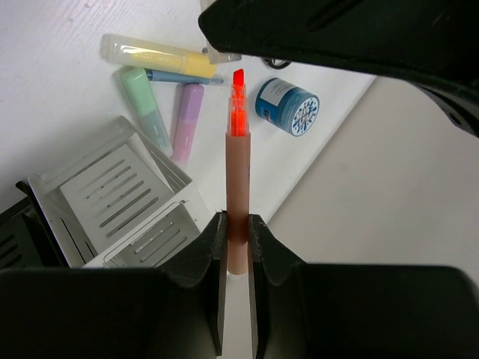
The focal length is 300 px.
Question: The peach-orange marker at (238,176) is fixed in place. Closer to the camera or farther from it: which way does the round blue tin at (287,108) have to go to reach it?
Answer: closer

Question: Would a person carrying the round blue tin at (287,108) over to the white organizer at (111,194) have to move it toward the right or the left side of the photo?
Answer: left

Question: Answer right or left: where is the white organizer at (111,194) relative to the peach-orange marker at (238,176) in the photo?
Answer: left

Question: Fingers open to 0.04 m. Is the round blue tin at (287,108) too wide for them?
Answer: Yep.

Question: What depth direction, closer to the camera or farther from it, takes the peach-orange marker at (238,176) to the white organizer at (111,194)?
Answer: farther

Question: vertically in the picture, does the round blue tin at (287,108) go down or up to reach the peach-orange marker at (238,176)?
Answer: down

